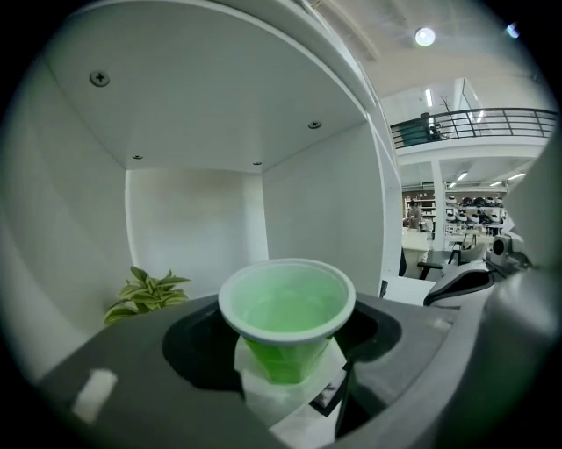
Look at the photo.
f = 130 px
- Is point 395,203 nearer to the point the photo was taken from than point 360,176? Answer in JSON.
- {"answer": false}
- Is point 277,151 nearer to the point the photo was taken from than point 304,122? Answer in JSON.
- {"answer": false}
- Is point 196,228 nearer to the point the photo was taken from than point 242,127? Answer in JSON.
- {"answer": false}
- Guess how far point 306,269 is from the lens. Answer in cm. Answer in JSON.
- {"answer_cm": 10.8}
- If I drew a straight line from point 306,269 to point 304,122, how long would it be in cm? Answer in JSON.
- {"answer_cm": 13.9}
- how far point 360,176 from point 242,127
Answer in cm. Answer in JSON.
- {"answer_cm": 12.8}
